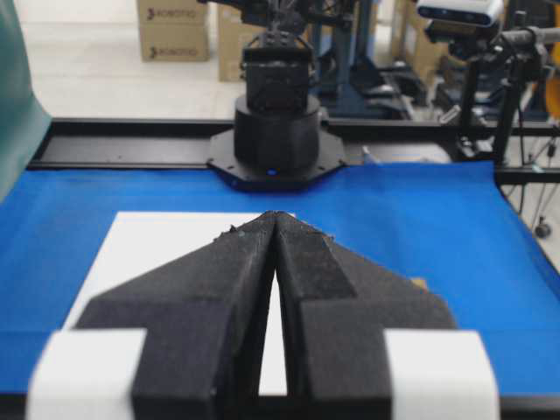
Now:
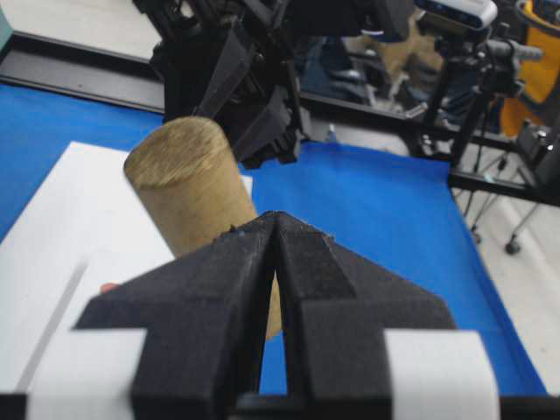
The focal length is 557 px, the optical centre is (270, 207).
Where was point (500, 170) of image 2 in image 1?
[550, 157]
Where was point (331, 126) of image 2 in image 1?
[364, 148]
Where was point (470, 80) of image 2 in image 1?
[500, 73]
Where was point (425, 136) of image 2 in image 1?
[464, 138]
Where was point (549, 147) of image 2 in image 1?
out of view
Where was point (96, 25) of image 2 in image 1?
[132, 95]
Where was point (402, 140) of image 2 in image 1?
[441, 147]
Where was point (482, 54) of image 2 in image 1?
[499, 48]
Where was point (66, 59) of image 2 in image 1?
[103, 135]
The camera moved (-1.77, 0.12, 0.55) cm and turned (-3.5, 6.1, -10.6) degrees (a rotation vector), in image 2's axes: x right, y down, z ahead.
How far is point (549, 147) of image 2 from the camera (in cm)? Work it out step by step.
In image 1: out of view, so can't triangulate
Depth ~ 83.8 cm
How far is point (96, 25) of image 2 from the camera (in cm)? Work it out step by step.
In image 1: (132, 95)
Lens distortion: small
Without the rotation = (132, 95) rotated by (3.5, -6.1, 10.6) degrees = (92, 25)
Shift in x = 92 - 96 = -4 px, too small to triangulate
Depth ~ 276.1 cm
